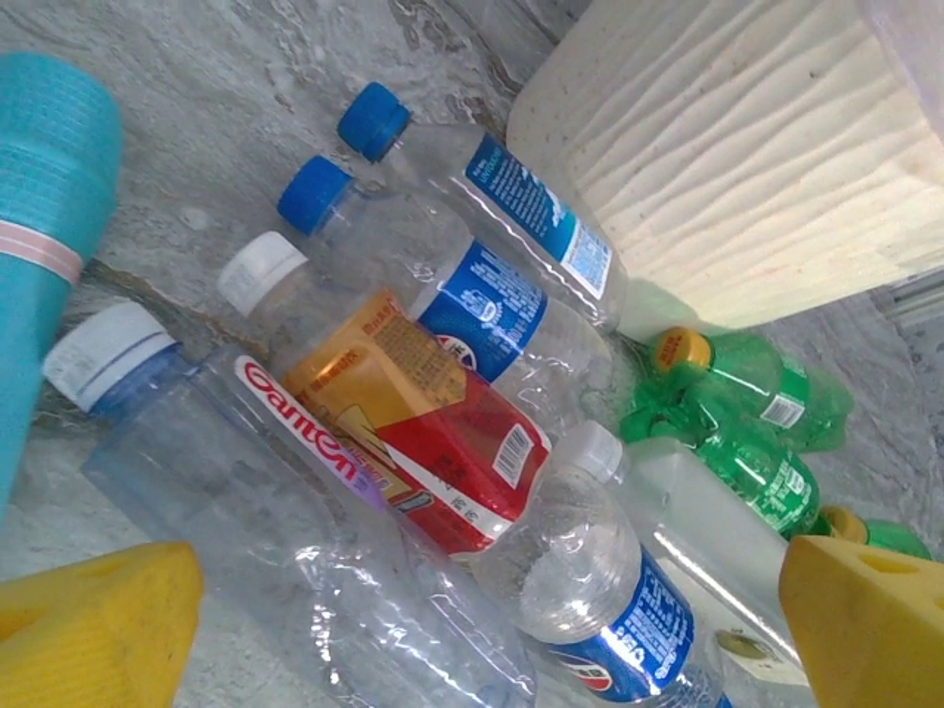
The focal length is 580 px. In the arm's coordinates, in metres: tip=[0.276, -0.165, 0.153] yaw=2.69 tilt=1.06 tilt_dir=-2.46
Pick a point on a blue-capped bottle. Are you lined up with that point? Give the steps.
Blue-capped bottle: pixel (457, 162)
Spot straight below the gripper: (284, 600)
Error right in the image ≈ 0.043 m
Error up in the image ≈ 0.177 m
Image right, in the arm's axes = (cos(yaw), sin(yaw)) = (cos(2.69), sin(2.69)) = (-0.900, 0.436)
Image up, in the arm's axes = (-sin(yaw), cos(yaw)) = (-0.436, -0.900)
Move = error right × image right + error up × image up = 0.043 × (-0.900, 0.436) + 0.177 × (-0.436, -0.900) = (-0.116, -0.141) m
New position = tip + move = (0.276, -0.165) + (-0.116, -0.141) = (0.160, -0.306) m
Distance to move = √((-0.116)² + (-0.141)²) = 0.183 m
Lined up (within 0.02 m)? 0.183 ≥ 0.02, so no
